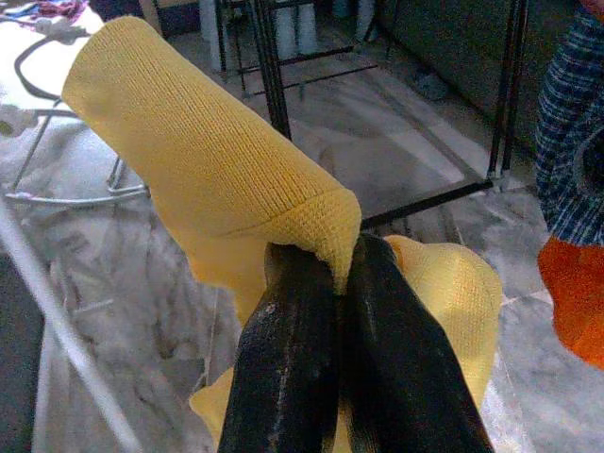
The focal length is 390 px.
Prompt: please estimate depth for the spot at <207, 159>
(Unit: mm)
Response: 80 mm

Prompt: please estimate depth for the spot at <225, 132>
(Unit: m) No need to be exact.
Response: 0.08 m

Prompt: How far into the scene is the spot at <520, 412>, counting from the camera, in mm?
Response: 689 mm

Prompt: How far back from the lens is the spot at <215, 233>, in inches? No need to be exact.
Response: 4 in

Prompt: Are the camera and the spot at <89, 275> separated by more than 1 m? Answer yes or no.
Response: no

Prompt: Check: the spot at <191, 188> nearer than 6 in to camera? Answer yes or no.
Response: yes

